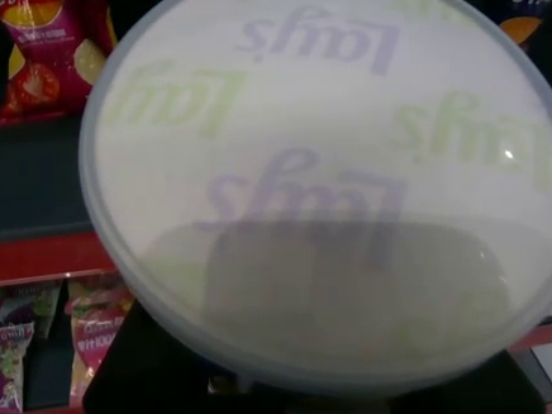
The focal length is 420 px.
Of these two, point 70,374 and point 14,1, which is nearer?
point 14,1

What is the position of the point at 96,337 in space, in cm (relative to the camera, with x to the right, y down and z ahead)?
(-30.0, 21.9, 66.7)

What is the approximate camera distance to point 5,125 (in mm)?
456

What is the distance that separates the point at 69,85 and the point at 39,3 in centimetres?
8.1

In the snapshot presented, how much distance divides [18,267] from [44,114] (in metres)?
0.191

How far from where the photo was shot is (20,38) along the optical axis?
41.1 centimetres

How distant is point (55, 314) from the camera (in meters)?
0.720

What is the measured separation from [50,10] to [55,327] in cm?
53.3

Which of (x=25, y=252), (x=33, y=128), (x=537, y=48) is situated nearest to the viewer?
(x=25, y=252)

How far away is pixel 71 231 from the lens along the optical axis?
1.138 ft

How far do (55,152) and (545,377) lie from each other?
1.284 metres

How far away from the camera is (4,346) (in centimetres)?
65.2

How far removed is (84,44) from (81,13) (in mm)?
37

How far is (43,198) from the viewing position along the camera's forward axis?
37.6 centimetres

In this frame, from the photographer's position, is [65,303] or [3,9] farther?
[65,303]

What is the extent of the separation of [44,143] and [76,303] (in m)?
0.385

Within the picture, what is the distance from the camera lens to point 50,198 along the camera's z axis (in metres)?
0.376

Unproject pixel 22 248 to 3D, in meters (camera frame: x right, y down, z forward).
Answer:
(-0.219, 0.036, 0.343)

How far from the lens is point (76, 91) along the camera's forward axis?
44.2 cm

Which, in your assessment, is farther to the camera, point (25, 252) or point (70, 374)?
point (70, 374)

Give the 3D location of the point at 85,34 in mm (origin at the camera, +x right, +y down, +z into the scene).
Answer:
(-205, -185, 435)

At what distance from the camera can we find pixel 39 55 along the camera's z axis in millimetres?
420

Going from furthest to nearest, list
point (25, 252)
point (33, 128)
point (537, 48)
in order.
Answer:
1. point (537, 48)
2. point (33, 128)
3. point (25, 252)
